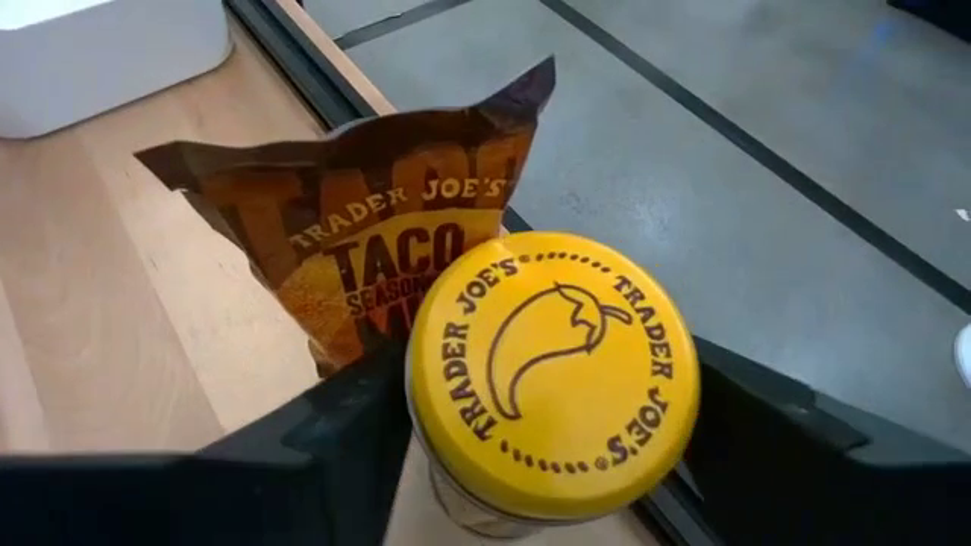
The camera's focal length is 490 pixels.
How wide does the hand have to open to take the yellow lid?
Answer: 4.5 cm
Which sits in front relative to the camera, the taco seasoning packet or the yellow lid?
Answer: the yellow lid
